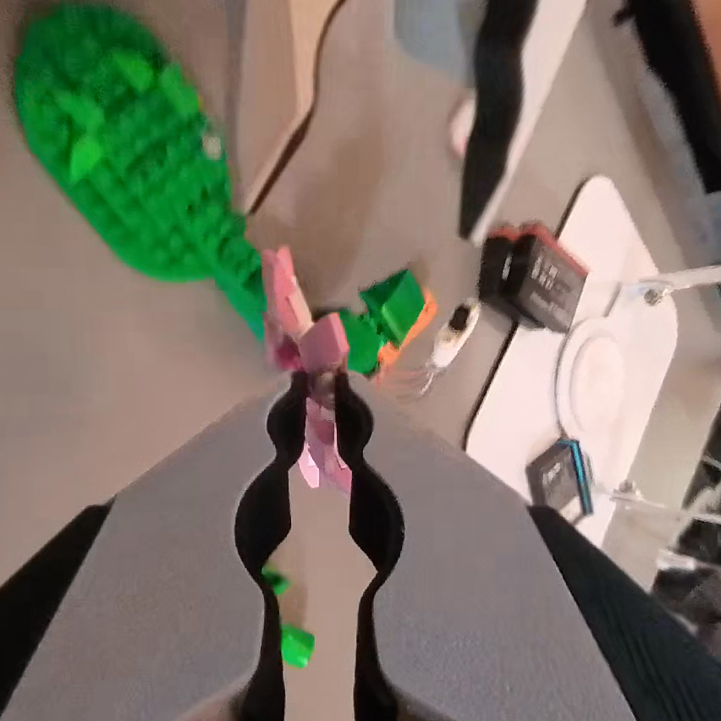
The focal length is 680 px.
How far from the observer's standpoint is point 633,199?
49.1cm

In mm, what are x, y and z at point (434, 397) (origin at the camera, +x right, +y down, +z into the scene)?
(37, 22, 358)

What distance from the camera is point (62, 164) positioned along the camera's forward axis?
0.222 metres

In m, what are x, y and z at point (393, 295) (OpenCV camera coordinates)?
(0.011, -0.023, 0.268)

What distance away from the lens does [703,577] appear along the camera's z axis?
85.04 inches

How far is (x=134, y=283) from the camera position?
0.812 feet

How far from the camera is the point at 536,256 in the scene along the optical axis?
372mm

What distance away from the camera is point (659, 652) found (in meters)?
0.073

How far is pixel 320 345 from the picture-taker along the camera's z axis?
5.54 inches

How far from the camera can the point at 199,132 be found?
0.254 meters

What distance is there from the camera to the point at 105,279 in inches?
9.44
